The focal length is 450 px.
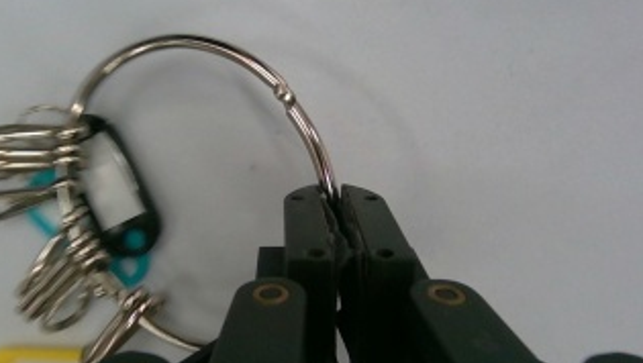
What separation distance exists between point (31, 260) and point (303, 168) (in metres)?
0.099

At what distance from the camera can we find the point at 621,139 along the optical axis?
0.130m

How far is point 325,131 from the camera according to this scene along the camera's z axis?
13.3 cm

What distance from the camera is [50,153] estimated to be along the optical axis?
0.417 ft

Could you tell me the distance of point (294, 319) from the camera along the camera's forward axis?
66 mm

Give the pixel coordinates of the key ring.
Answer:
(209, 54)

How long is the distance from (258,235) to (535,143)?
0.086 m

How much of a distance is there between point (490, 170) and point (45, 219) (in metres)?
0.140

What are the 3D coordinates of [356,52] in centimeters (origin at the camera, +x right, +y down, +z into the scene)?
(1.0, -3.7, 13.0)

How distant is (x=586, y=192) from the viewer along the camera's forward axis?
0.435 feet

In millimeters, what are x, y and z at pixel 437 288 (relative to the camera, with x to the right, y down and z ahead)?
(19, 18, 75)

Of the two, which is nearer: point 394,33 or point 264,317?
point 264,317

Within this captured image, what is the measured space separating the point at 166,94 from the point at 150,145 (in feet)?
0.055

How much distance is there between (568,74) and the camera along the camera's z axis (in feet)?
0.421

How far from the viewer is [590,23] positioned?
0.414ft

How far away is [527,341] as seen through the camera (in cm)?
14.0

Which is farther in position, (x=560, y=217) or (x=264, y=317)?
(x=560, y=217)
